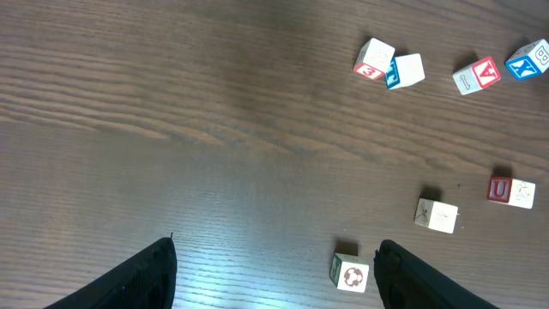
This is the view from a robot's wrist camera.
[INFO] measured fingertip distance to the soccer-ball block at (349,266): 9 inches
